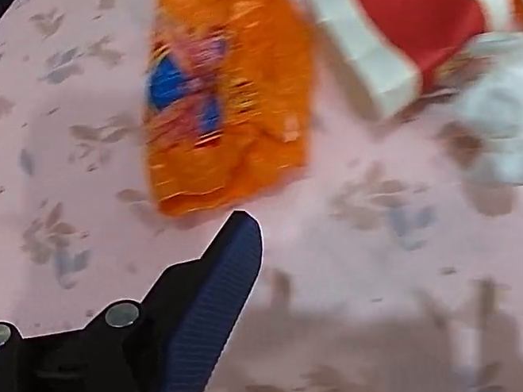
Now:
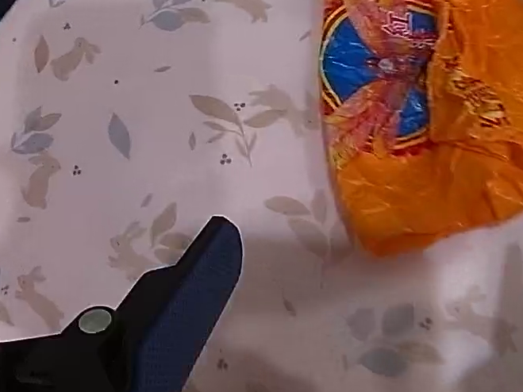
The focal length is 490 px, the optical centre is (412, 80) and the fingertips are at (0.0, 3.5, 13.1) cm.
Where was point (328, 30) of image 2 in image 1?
[154, 65]
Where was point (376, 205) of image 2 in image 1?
[164, 180]
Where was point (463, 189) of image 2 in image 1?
[229, 163]
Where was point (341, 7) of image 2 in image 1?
[164, 46]
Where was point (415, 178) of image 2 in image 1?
[207, 161]
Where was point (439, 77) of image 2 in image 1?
[225, 86]
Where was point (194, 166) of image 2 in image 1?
[72, 175]
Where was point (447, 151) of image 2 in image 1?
[223, 138]
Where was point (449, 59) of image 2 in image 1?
[232, 71]
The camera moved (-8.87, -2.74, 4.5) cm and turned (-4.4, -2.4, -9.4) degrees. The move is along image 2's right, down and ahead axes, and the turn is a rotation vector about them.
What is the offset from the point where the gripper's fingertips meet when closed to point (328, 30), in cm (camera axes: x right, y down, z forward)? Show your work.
In image 1: (154, 65)
Lens distortion: too large to triangulate
Depth ≈ 18.9 cm
Right of the camera = (x − centre x) × depth / focal length = (328 − 412) × 18.9 / 490 = -3.2 cm
Down from the camera = (y − centre y) × depth / focal length = (30 − 80) × 18.9 / 490 = -1.9 cm
From the fingertips = (right, down, depth) − fingertips = (-3.2, -1.9, 18.9) − (0.0, 3.5, 13.1) = (-3.2, -5.4, 5.8) cm
Between the fingers? no
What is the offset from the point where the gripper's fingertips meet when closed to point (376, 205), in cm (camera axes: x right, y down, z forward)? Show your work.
In image 1: (164, 180)
Lens distortion: too large to triangulate
Depth ≈ 14.6 cm
Right of the camera = (x − centre x) × depth / focal length = (376 − 412) × 14.6 / 490 = -1.1 cm
Down from the camera = (y − centre y) × depth / focal length = (205 − 80) × 14.6 / 490 = 3.7 cm
From the fingertips = (right, down, depth) − fingertips = (-1.1, 3.7, 14.6) − (0.0, 3.5, 13.1) = (-1.1, 0.2, 1.5) cm
Between the fingers? maybe
